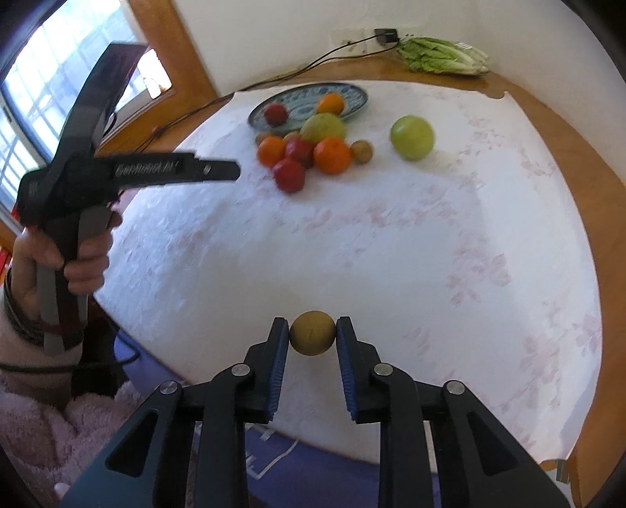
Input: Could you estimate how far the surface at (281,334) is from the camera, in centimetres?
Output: 10.7
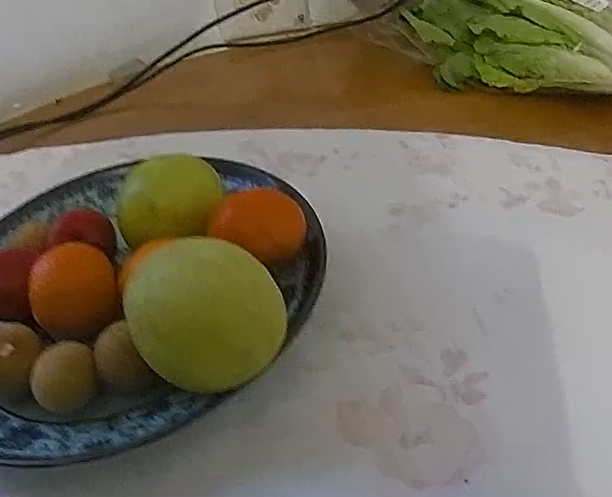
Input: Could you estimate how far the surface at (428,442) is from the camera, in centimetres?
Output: 15.4
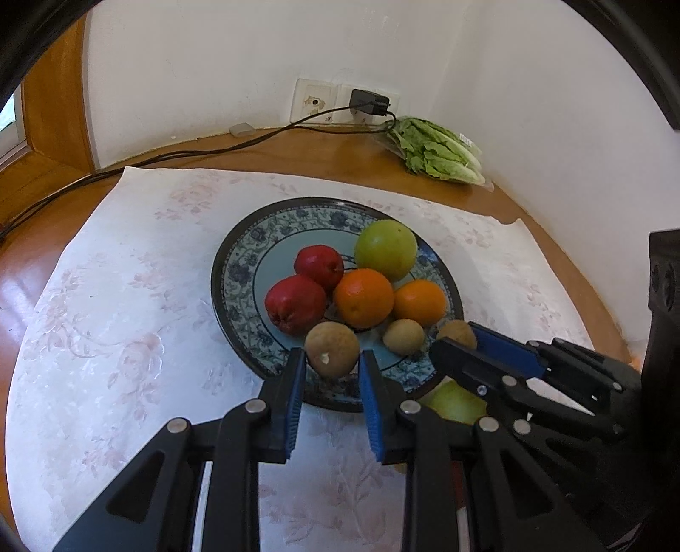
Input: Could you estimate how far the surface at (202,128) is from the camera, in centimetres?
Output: 30.7
